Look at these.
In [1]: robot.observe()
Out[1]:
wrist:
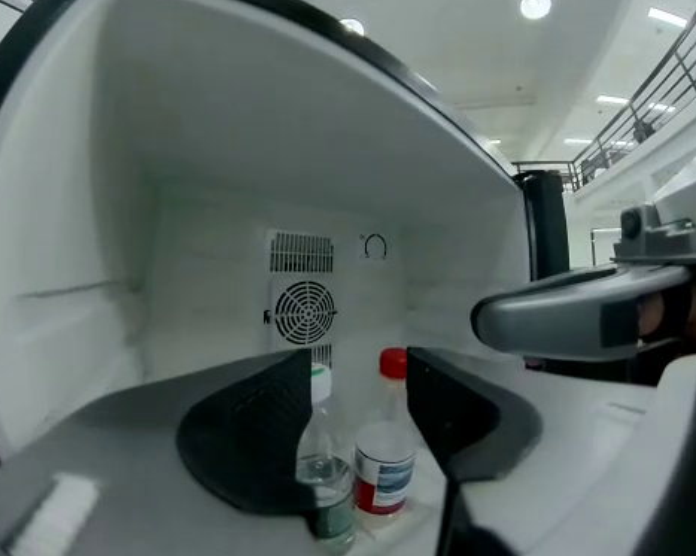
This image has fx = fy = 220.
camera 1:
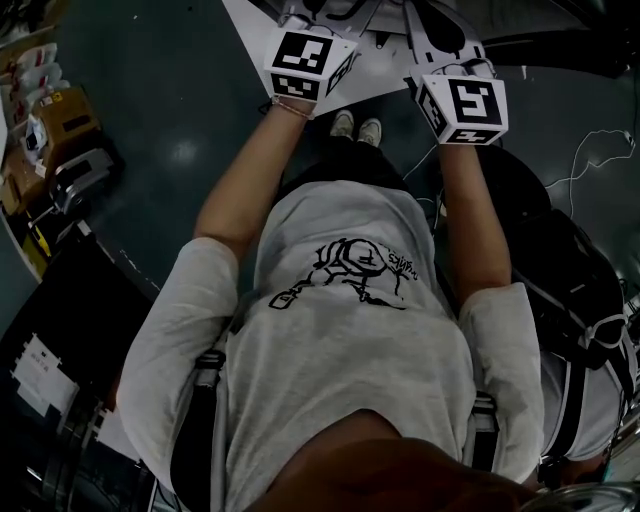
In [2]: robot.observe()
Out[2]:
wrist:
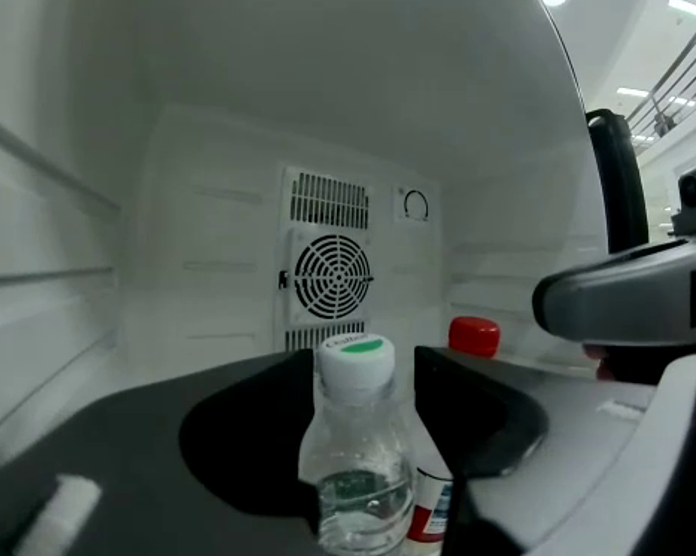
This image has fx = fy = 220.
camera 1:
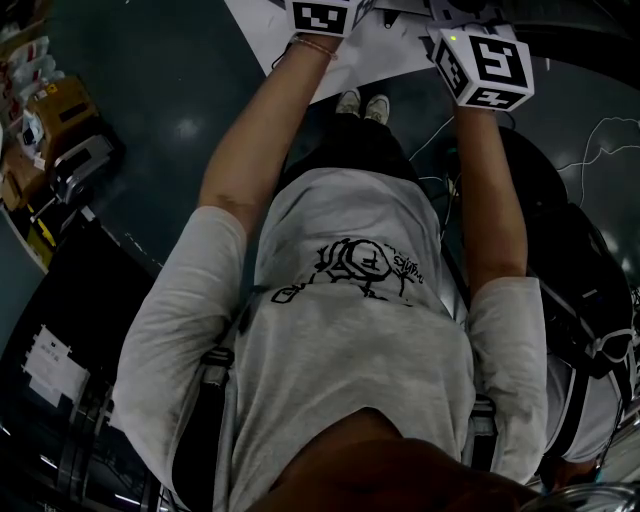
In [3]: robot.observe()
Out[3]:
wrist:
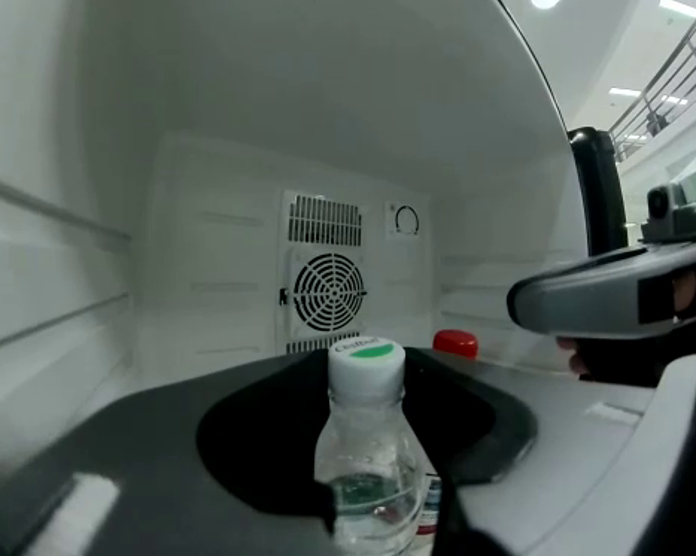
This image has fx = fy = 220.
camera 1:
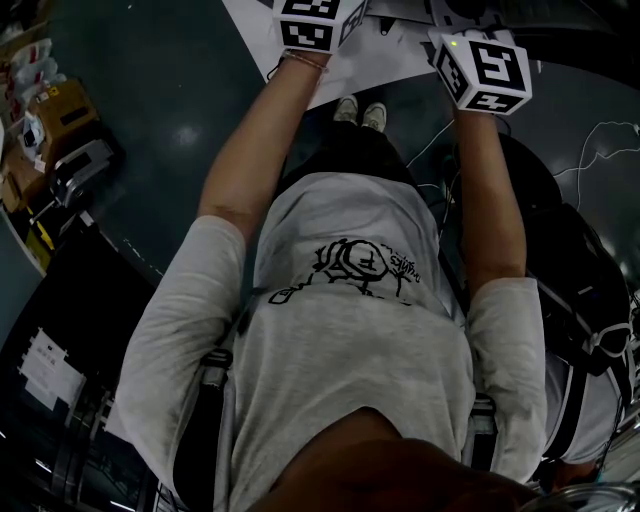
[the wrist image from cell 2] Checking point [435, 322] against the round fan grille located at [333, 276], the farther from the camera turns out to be point [435, 322].
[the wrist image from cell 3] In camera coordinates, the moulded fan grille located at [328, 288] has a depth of twenty-two centimetres.
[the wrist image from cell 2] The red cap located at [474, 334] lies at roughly twelve centimetres from the camera.
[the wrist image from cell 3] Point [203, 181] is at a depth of sixteen centimetres.
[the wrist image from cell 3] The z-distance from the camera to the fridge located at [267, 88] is eleven centimetres.
